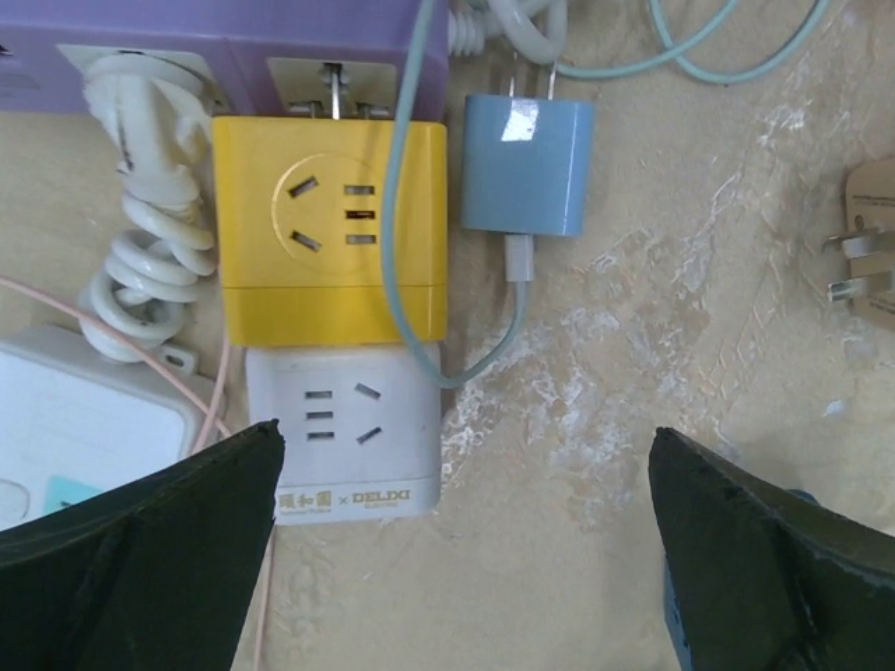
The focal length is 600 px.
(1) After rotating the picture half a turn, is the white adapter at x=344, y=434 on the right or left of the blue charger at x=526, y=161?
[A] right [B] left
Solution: [A] right
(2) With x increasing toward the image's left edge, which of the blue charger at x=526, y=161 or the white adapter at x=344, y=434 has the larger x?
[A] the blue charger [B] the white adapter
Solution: [B] the white adapter
